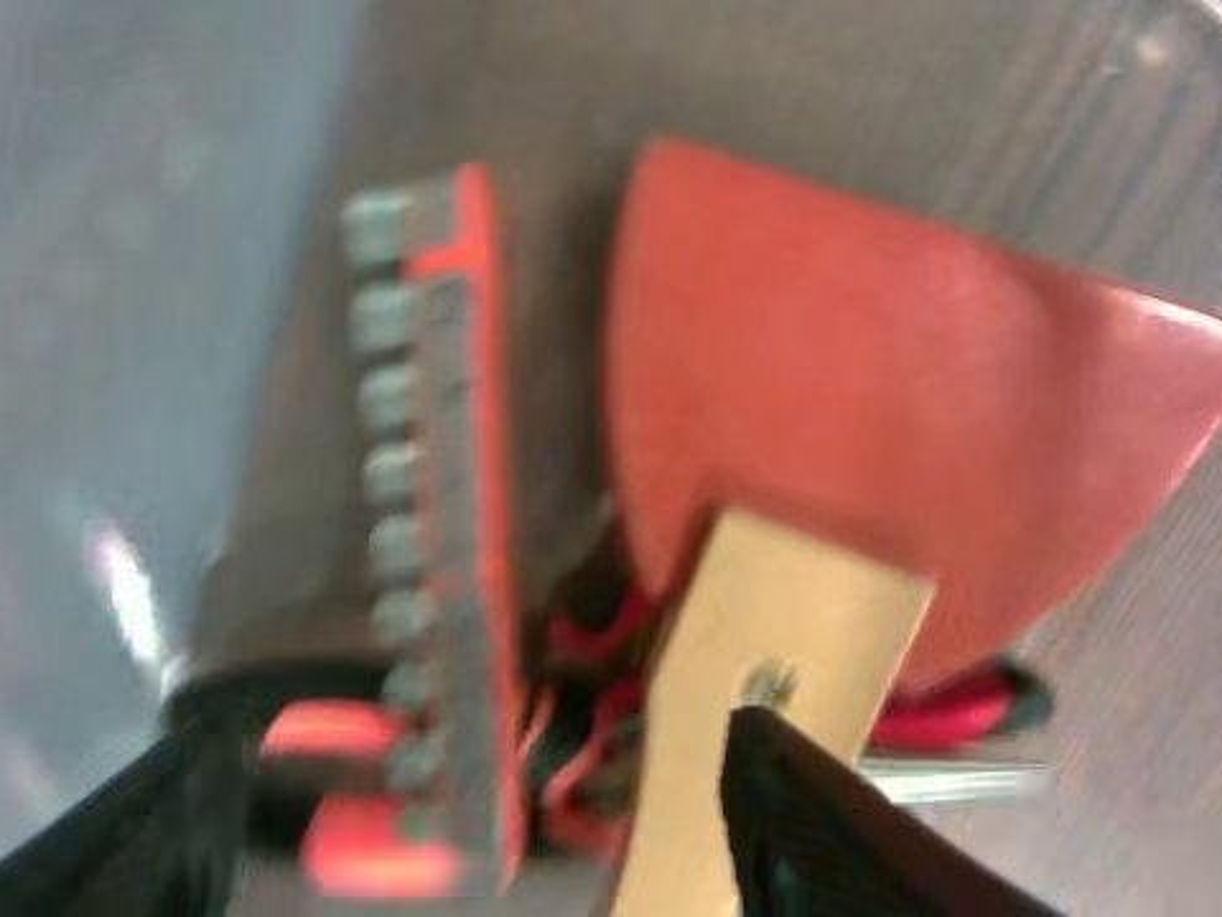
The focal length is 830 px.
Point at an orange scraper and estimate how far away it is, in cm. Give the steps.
Position in the image: (869, 383)
Edges: (604, 348), (1142, 528)
Size in the image = √((1142 − 604)² + (528 − 348)²) = 567 px
Actual size ≈ 8.3 cm
Depth = focal length × actual size / size in the image = 830 × 8.3 / 567 = 12.1 cm
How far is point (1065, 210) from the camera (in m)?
0.137
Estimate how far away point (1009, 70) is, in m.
0.134
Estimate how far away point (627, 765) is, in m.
0.138
